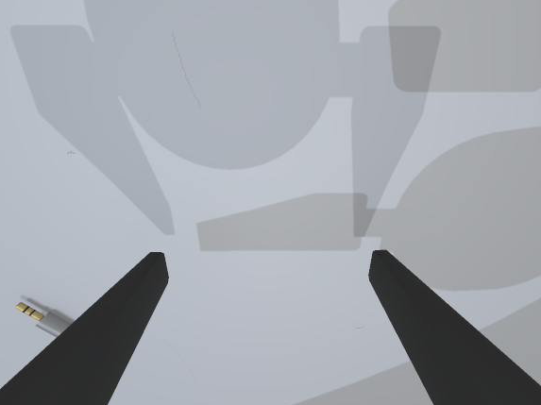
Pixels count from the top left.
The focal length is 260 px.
The plug at (46, 322) has a depth from the camera of 0.139 metres.
From the viewpoint of this photo, the surface at (327, 391) is 0.170 metres away.
Measured from the camera, the surface at (90, 304) is 0.143 metres away.
Relative to the camera, the surface at (77, 108) sits at a depth of 0.103 metres.
When the surface at (309, 313) and the surface at (277, 126) are compared by distance to the camera, the closer is the surface at (277, 126).
The surface at (124, 78) lies at roughly 0.098 metres from the camera.
The surface at (198, 91) lies at roughly 0.100 metres from the camera.
